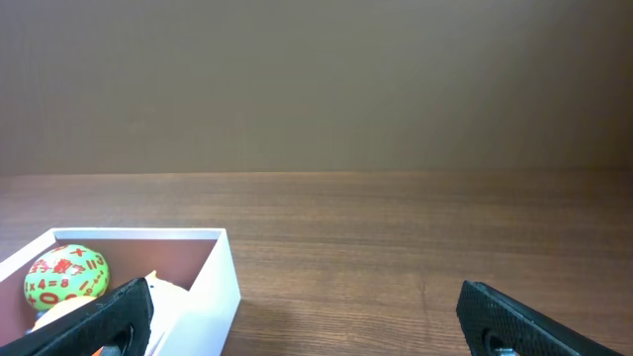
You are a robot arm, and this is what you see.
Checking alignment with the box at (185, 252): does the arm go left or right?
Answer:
Confirmed: left.
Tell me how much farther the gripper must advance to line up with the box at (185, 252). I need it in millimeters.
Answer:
About 190mm.
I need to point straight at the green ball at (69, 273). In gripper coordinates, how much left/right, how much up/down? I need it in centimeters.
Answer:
Shift 22.0cm left and 12.6cm down.
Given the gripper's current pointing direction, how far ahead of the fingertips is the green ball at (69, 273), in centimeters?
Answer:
15.0cm more.
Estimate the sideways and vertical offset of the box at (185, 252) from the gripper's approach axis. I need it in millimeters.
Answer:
Shift 131mm left and 133mm down.
